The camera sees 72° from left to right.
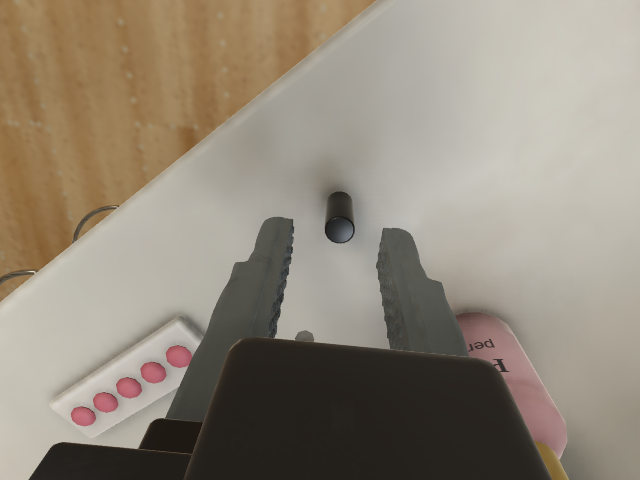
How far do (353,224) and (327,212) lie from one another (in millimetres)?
15

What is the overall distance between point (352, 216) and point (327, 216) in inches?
0.42

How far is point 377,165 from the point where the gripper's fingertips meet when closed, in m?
0.051

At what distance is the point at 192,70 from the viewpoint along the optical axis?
0.924 m

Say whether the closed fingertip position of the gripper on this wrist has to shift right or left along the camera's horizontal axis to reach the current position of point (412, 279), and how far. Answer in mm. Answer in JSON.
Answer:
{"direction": "right", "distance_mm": 21}

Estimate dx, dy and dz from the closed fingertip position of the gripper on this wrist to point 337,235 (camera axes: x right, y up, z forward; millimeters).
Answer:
(1, 3, 13)

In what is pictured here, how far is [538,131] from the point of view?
0.191 meters

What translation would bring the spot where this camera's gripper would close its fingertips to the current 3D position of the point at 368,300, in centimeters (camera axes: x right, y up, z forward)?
(1.9, -3.1, 6.2)

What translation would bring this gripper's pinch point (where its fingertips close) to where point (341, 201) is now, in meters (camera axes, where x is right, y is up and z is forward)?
(0.003, 0.018, 0.025)

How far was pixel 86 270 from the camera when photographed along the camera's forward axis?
0.755 feet

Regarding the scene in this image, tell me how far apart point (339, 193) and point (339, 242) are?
3.1 centimetres

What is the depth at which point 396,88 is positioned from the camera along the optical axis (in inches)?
7.30

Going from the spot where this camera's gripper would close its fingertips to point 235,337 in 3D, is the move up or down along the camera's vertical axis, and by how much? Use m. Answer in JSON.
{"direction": "down", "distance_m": 0.021}

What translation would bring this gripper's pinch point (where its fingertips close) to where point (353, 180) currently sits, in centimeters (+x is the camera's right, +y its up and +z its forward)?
(0.9, 2.9, 3.5)

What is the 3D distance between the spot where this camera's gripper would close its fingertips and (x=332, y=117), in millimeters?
59

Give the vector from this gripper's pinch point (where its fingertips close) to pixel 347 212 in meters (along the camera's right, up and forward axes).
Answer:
(0.005, 0.012, 0.015)

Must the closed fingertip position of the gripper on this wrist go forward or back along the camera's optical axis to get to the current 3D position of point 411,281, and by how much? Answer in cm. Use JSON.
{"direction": "back", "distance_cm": 4.1}

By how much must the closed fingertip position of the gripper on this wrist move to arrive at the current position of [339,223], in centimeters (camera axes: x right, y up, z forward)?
(0.2, 0.8, 1.0)

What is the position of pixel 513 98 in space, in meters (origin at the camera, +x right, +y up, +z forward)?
(0.082, 0.060, 0.185)

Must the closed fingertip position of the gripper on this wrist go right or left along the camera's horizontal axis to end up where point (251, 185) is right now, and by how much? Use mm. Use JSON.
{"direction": "left", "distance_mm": 38}
